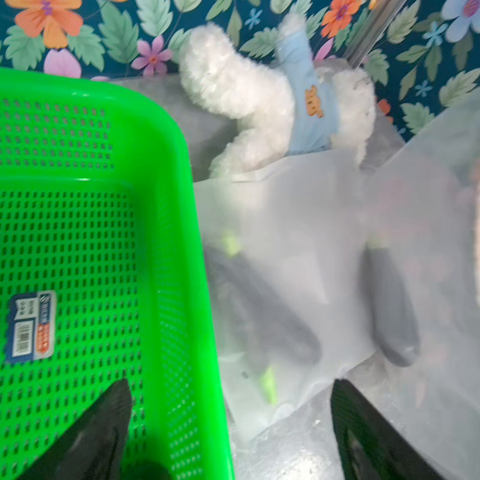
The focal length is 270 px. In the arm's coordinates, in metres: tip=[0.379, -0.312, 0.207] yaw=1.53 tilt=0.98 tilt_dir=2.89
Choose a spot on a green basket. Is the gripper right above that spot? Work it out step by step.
Green basket: at (29, 189)
Spot straight below the gripper: (189, 392)
Gap right in the image ≈ -0.171 m
Gap up in the image ≈ 0.177 m
Image right, in the arm's axes = (cos(yaw), sin(yaw)) = (cos(1.53), sin(1.53)) = (0.041, 0.999)
Image up, in the arm's axes = (-sin(yaw), cos(yaw)) = (-0.999, 0.041)
Move = gap right * image right + gap up * image up = -0.171 * (0.041, 0.999) + 0.177 * (-0.999, 0.041) = (-0.184, -0.164) m
Goal = tip + move = (0.379, -0.312) + (-0.184, -0.164) = (0.195, -0.476) m
Distance to move = sqrt((-0.184)^2 + (-0.164)^2) = 0.246 m
Lined up (within 0.02 m)? 0.246 >= 0.02, so no
